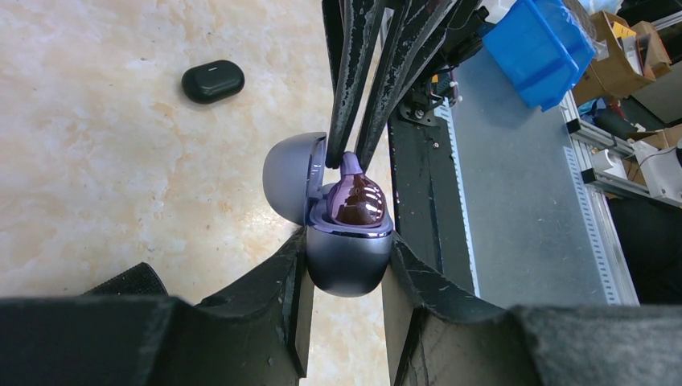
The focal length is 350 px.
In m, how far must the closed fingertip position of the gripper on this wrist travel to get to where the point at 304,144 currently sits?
0.054

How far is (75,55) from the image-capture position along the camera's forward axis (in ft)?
1.029

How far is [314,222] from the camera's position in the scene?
0.339 feet

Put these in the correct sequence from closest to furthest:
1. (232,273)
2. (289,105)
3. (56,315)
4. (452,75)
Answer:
(56,315) → (232,273) → (289,105) → (452,75)

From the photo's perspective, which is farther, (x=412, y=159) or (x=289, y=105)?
(x=412, y=159)

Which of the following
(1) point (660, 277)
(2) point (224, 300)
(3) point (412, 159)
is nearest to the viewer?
(2) point (224, 300)

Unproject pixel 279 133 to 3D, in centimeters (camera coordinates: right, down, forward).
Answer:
(-7.7, -6.8, 39.8)

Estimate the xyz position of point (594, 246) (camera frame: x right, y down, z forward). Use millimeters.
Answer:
(483, 104, 670)

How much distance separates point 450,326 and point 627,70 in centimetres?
333.3

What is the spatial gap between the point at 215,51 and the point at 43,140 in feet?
0.623

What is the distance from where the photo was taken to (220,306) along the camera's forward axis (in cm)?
6.7

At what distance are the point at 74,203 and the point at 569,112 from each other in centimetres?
93.3

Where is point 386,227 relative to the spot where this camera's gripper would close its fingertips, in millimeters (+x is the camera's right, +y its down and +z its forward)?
(12, -9, -43)

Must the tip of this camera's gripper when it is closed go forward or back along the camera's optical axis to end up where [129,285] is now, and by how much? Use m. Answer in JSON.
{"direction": "forward", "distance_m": 0.098}

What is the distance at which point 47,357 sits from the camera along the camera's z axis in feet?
0.101

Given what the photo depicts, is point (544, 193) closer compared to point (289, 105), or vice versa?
point (289, 105)

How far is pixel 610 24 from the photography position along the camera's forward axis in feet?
8.427

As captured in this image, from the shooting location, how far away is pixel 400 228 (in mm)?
441

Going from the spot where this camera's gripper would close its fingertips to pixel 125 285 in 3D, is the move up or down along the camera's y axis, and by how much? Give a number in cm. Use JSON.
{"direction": "down", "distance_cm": 4.7}

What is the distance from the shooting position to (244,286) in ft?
0.276

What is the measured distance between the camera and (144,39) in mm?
352

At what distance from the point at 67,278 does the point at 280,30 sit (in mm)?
360

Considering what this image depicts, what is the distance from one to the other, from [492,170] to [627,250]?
1.596ft

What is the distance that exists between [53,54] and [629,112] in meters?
4.285

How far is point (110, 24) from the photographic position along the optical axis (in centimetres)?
33.9

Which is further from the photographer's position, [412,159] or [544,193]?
[544,193]

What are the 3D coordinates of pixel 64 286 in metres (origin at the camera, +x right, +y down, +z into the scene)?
(-0.210, 0.070, 0.256)
